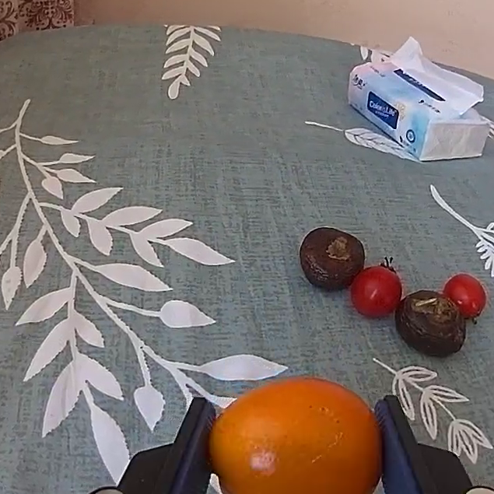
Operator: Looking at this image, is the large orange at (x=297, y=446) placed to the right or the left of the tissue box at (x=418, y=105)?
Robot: left
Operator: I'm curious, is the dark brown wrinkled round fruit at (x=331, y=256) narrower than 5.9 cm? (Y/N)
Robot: Y
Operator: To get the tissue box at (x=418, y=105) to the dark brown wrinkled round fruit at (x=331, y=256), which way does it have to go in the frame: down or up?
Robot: down
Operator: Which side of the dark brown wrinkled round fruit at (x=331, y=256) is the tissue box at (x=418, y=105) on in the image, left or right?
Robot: right
